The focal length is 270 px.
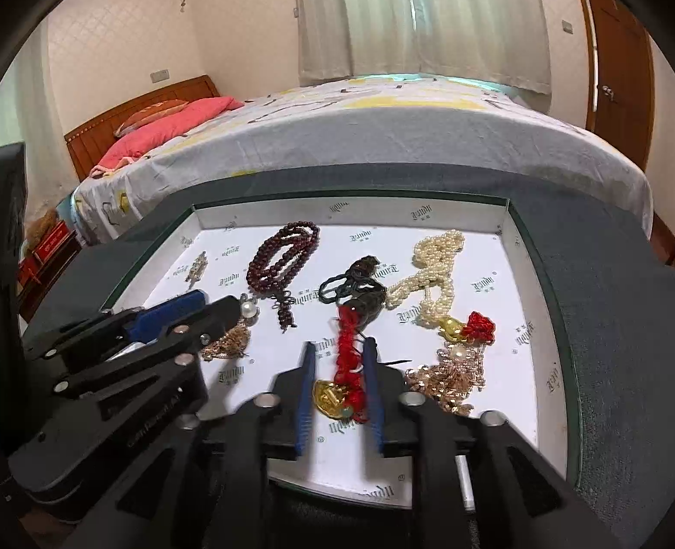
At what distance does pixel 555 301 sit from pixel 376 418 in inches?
4.57

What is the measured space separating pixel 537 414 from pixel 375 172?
339 millimetres

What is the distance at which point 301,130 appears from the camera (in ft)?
1.334

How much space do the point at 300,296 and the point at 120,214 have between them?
0.914 m

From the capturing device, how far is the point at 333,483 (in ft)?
0.310

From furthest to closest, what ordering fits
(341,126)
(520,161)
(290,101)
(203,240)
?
(290,101) → (341,126) → (520,161) → (203,240)

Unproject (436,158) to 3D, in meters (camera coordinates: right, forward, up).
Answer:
(0.151, 0.356, 0.177)

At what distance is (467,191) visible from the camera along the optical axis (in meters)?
0.288

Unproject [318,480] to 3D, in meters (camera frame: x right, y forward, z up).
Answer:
(-0.009, 0.097, -0.096)

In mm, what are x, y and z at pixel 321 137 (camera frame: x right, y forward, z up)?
(-27, 401, 229)

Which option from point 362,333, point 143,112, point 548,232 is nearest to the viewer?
point 362,333

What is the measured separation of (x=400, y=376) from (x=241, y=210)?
0.766ft

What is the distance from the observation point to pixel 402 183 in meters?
0.315

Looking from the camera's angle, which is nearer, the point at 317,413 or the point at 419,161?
the point at 317,413

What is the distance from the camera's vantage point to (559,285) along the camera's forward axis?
0.506ft

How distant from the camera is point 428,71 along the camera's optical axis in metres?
1.207

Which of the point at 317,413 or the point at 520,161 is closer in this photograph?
the point at 317,413

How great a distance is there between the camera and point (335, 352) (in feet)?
0.487

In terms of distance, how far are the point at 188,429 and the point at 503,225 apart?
244 mm

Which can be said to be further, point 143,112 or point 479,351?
point 143,112

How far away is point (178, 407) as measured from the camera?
2.63 inches

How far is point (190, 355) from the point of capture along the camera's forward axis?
3.17 inches

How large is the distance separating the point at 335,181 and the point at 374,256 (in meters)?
0.189
